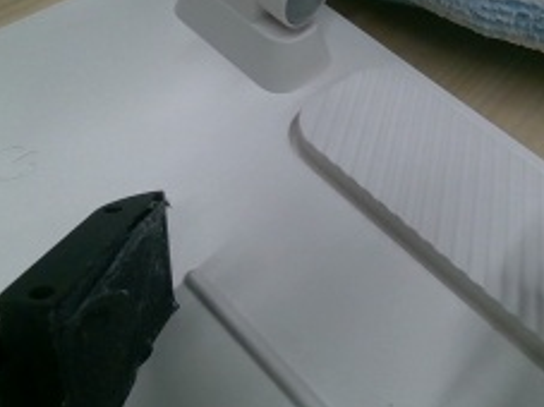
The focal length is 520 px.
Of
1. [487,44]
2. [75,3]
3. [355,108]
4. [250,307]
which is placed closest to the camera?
[250,307]

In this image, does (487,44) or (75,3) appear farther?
(487,44)

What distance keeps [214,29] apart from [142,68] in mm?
22

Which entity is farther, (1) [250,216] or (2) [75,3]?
(2) [75,3]

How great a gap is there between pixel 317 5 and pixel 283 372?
8.7 cm

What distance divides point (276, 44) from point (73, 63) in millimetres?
54

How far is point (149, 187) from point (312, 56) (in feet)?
0.18

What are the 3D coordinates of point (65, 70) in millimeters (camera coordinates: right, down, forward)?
(-53, -34, 139)

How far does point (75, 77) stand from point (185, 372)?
0.08 meters

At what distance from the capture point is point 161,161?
12.5 cm

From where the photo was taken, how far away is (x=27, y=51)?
0.14 meters

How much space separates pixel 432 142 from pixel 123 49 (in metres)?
0.09

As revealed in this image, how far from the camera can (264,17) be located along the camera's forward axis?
0.13m

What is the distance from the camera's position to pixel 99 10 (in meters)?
0.15

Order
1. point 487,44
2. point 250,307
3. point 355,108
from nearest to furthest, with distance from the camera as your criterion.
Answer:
point 250,307, point 355,108, point 487,44

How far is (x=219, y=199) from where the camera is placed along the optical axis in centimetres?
11.9

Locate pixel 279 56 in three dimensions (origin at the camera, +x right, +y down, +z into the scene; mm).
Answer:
(2, -37, 132)

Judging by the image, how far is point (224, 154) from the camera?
0.412ft

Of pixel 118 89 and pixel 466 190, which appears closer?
pixel 466 190

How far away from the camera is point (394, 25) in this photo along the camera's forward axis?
0.588ft

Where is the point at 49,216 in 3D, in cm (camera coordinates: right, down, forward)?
(-4.7, 0.3, 11.7)

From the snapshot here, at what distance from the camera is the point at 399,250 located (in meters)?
0.11

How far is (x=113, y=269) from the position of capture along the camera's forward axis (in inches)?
2.84
